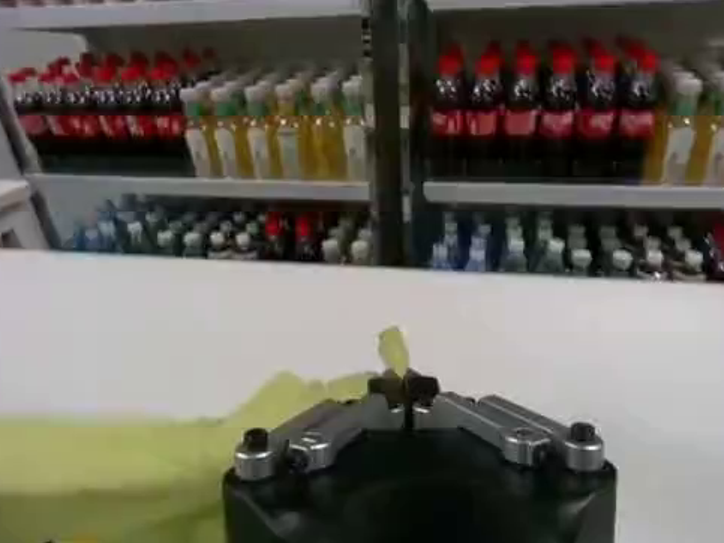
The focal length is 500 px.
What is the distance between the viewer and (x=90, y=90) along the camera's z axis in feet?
3.719

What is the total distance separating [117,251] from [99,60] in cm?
48.7

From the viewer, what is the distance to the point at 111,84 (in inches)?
44.27

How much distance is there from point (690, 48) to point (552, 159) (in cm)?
46.5

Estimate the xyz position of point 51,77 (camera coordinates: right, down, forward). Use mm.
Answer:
(-707, -442, 1176)

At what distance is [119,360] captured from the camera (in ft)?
1.474

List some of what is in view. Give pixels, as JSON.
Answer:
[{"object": "shirt", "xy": [71, 470]}]

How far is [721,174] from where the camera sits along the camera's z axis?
2.890 feet

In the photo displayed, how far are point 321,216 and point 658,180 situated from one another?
738 mm

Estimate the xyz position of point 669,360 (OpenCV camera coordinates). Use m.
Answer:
(0.256, 0.074, 0.394)

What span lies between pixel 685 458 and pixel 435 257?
31.41 inches

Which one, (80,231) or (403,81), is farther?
(80,231)

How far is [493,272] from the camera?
41.90 inches

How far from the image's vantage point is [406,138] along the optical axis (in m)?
0.902

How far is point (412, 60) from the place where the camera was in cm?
86.8

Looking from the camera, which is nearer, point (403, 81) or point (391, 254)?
point (403, 81)

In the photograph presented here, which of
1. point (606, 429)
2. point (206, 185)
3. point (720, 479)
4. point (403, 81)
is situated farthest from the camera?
point (206, 185)

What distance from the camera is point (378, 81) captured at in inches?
34.03
